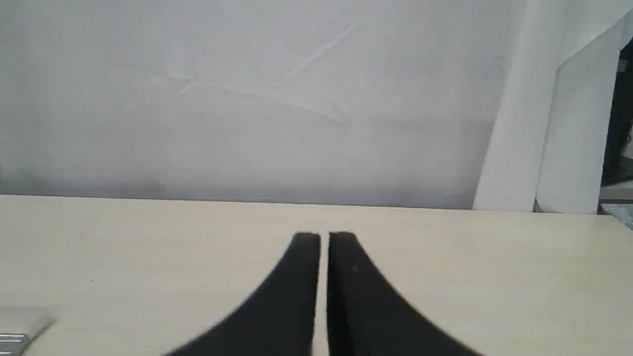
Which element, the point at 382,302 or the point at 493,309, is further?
the point at 493,309

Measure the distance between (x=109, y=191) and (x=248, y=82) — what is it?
29.9cm

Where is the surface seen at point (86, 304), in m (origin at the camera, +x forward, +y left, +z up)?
(0.441, 0.228, -0.136)

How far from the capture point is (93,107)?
0.677m

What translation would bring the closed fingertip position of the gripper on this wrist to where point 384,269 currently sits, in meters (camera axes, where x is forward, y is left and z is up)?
(0.387, -0.075, -0.091)

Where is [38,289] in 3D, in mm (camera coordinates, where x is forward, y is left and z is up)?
(461, 289, -127)

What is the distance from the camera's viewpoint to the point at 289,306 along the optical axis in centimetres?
7.8

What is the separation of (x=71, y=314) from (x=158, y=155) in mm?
317

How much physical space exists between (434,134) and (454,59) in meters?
0.111

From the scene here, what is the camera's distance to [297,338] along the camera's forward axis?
0.219 ft

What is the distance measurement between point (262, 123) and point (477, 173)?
33.8 centimetres

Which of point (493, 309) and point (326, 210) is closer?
point (493, 309)

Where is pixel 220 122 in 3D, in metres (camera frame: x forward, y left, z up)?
(0.675, 0.147, 0.069)

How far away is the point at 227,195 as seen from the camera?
0.719 meters

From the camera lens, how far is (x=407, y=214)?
2.116 ft

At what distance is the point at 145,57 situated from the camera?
64.6 cm

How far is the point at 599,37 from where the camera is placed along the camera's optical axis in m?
0.584

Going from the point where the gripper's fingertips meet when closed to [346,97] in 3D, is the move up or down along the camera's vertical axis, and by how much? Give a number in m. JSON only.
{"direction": "up", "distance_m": 0.130}

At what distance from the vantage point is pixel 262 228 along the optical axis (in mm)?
602

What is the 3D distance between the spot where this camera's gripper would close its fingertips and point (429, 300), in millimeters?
371

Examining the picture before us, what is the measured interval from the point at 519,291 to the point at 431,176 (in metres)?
0.244

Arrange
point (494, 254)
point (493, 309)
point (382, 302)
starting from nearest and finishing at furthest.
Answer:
point (382, 302) < point (493, 309) < point (494, 254)

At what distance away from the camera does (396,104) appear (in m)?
0.650

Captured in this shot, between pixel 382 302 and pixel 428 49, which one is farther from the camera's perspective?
pixel 428 49

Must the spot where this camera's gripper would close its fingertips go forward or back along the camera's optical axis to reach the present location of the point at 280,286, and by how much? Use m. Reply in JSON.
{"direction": "back", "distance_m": 0.035}

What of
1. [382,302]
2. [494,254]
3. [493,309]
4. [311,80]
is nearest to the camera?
[382,302]

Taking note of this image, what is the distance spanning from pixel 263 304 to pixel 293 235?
1.683 feet
